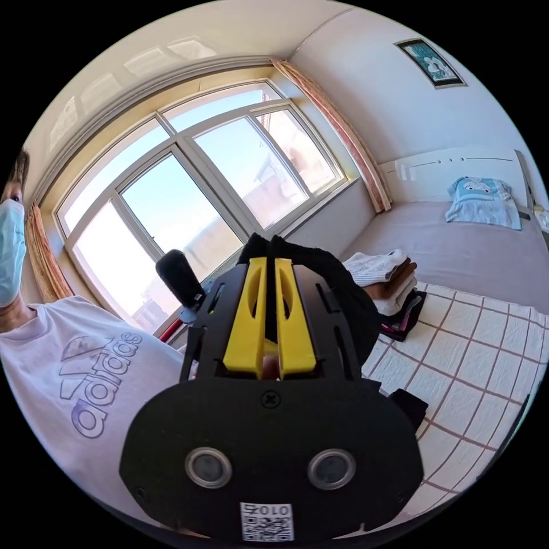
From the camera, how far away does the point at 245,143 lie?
150.2 centimetres

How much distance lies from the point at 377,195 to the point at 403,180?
1.679 feet

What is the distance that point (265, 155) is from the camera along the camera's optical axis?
5.306 feet

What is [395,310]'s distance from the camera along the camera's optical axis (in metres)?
0.644

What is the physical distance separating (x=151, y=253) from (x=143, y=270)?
200 mm

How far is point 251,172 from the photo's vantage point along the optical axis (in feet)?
5.202

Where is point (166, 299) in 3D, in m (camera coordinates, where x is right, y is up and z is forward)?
(-1.114, -0.201, 1.409)

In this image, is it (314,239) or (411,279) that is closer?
(411,279)

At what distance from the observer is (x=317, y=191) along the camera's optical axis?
194.2 cm

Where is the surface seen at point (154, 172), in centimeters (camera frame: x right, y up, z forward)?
(-129.4, 114.4, 118.0)

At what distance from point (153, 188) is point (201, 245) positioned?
2.788ft

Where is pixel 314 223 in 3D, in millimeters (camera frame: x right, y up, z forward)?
(418, 600, 1621)

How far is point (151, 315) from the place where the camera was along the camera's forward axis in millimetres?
1356

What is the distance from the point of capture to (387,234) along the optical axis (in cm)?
151.1

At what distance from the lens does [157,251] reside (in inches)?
52.23

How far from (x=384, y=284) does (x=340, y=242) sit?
1.244 m

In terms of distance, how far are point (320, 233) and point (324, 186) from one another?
0.919 metres

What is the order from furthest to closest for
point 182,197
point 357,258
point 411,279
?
point 182,197 → point 357,258 → point 411,279

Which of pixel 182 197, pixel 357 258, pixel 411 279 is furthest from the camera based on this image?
pixel 182 197

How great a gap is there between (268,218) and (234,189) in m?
0.498

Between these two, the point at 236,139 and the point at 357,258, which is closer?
the point at 357,258

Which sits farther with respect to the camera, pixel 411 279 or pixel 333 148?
pixel 333 148

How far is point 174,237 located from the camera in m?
1.387
